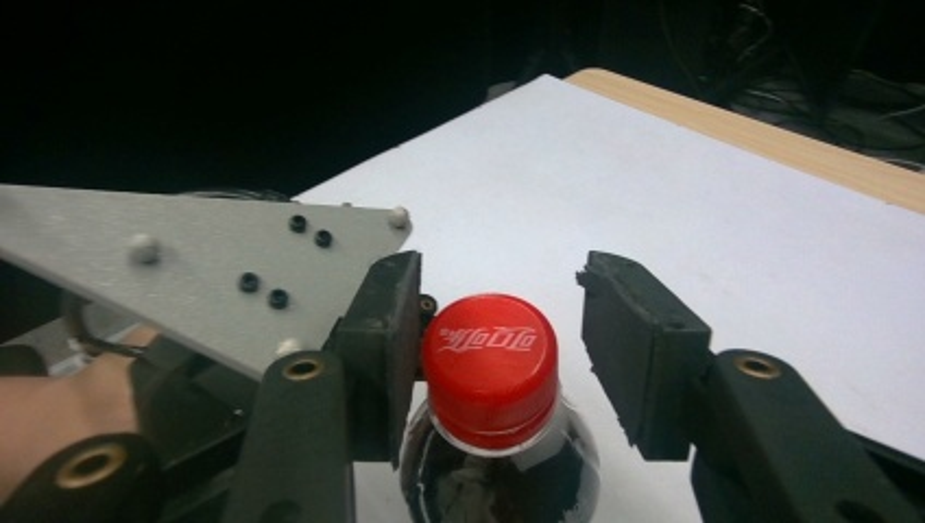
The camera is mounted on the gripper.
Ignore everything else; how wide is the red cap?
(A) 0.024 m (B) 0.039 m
(A)

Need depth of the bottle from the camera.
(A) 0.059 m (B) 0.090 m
(B)

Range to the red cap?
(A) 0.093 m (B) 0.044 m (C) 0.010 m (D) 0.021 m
(A)

